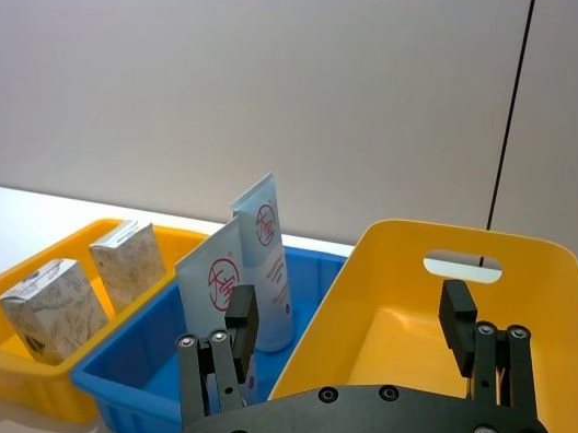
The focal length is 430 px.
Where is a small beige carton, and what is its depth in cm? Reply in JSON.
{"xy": [126, 264], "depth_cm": 43.6}
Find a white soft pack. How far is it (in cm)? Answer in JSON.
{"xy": [51, 304], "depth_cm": 35.7}
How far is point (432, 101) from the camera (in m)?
0.483
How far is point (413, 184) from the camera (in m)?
0.547
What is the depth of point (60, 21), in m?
0.587
